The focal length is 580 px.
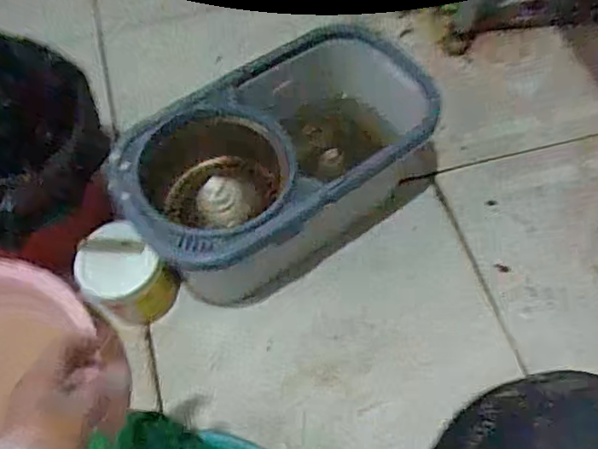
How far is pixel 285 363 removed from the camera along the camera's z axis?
818mm

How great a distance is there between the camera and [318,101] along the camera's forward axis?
89.6cm

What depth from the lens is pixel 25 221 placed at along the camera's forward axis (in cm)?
71.9

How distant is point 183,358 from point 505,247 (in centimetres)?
51.8

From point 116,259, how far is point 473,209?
55.2 centimetres

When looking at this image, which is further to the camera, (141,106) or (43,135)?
(141,106)

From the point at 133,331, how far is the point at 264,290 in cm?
19.3

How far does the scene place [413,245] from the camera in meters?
0.897

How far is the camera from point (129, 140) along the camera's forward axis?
29.39 inches

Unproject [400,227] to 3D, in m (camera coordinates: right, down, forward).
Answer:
(0.159, 0.005, 0.912)

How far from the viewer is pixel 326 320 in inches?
32.91

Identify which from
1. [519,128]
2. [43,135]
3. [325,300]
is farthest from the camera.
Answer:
[519,128]

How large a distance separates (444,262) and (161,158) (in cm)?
44.6

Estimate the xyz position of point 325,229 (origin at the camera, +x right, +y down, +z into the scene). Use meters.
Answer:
(0.041, 0.007, 0.904)

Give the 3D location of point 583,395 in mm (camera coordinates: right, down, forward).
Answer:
(180, 108, 368)

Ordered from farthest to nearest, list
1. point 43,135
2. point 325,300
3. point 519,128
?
point 519,128 → point 325,300 → point 43,135

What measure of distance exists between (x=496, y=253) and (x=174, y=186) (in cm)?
50.0

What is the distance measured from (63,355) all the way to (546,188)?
79.8 centimetres

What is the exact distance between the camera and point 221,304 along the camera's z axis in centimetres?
84.8

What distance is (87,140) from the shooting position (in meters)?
0.774

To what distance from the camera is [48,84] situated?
766 millimetres

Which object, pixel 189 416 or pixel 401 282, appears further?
pixel 401 282
